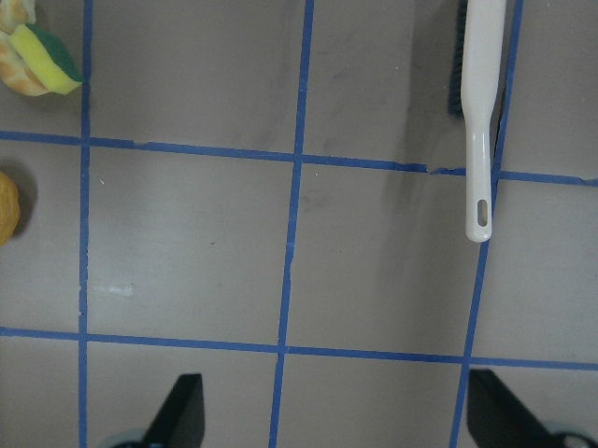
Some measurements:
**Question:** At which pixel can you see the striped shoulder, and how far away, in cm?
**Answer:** No striped shoulder in view, so I can't say.

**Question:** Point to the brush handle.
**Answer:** (485,111)

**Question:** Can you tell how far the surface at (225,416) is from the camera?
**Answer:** Looks like 55.6 centimeters.

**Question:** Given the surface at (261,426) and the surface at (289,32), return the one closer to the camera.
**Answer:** The closer one is the surface at (289,32).

